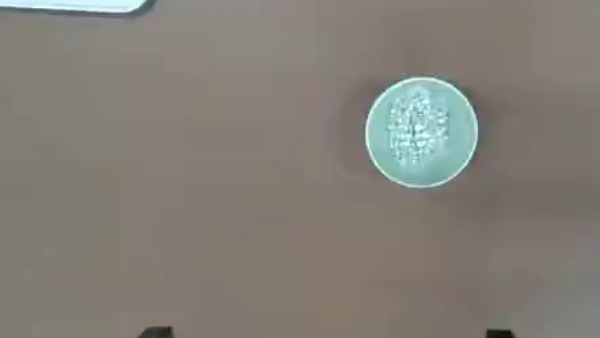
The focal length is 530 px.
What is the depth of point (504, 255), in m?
0.65
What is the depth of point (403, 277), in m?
0.66
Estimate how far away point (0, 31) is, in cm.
60.6
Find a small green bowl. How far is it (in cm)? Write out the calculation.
Location: (421, 132)
Opposite edges: (365, 132), (478, 132)
Apparent size = 478 - 365 = 113 px
Physical size ≈ 12.9 cm
Depth = focal length × physical size / apparent size = 530 × 12.9 / 113 = 60.5 cm
